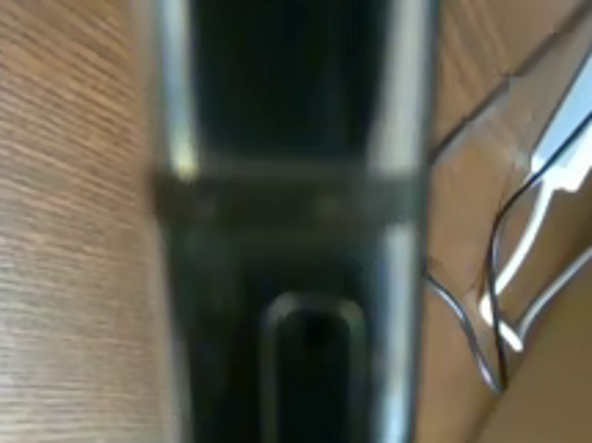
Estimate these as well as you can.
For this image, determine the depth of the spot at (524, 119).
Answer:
49.8 cm
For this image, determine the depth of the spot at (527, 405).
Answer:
91.5 cm
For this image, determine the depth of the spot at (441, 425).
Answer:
73.6 cm
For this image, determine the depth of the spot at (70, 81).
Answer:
20.0 cm
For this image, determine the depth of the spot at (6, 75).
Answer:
18.5 cm
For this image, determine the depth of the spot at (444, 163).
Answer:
42.2 cm
